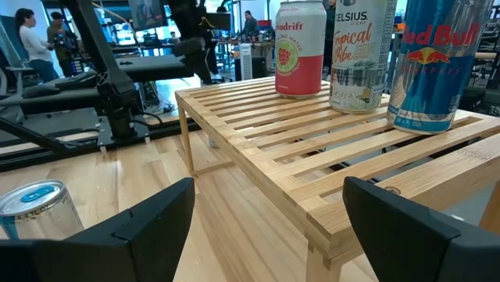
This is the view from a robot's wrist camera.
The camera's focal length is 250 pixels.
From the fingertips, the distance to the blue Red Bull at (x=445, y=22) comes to 187 mm.
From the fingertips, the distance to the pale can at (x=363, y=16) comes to 213 mm.
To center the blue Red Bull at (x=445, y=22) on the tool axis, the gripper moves 134 mm right and 74 mm up.
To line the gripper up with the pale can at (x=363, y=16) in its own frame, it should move 99 mm right and 84 mm up.
